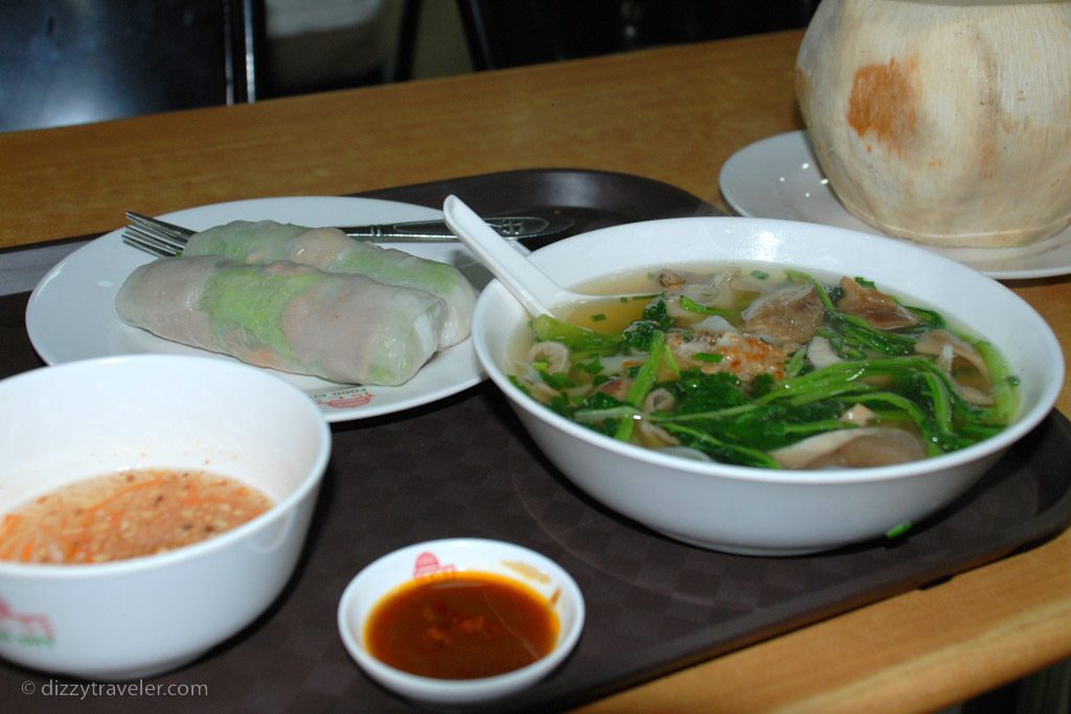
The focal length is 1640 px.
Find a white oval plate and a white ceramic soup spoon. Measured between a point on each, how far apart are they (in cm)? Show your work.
White oval plate: pixel (109, 260), depth ~ 69.9 cm
White ceramic soup spoon: pixel (514, 265), depth ~ 61.6 cm
Difference in the image plane ~ 17.3 cm
Depth difference = 69.9 - 61.6 = 8.3 cm
Straight-line distance = sqrt(difference in the image plane**2 + depth difference**2) = sqrt(17.3**2 + 8.3**2) = 19.2 cm
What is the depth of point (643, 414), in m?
0.557
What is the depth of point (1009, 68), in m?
0.682
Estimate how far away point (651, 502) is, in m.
0.519
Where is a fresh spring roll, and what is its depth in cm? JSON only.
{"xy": [286, 317], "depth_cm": 62.7}
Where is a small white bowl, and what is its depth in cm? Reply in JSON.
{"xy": [458, 562], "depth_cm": 52.3}
